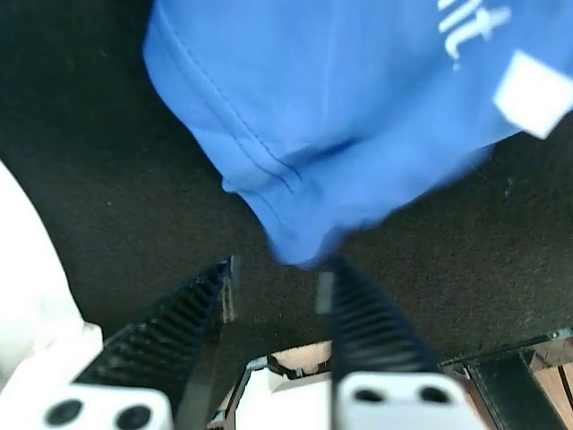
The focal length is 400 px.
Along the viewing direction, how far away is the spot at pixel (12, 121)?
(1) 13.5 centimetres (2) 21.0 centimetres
1
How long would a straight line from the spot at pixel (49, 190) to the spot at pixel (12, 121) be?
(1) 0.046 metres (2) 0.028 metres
2
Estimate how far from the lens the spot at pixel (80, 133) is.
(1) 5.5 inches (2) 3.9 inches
1
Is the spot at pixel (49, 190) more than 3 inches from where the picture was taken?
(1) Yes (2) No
1
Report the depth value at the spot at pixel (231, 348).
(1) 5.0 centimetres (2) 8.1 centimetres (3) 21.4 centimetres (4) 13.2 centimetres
3
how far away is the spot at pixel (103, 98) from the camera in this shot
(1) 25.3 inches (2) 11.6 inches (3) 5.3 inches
3
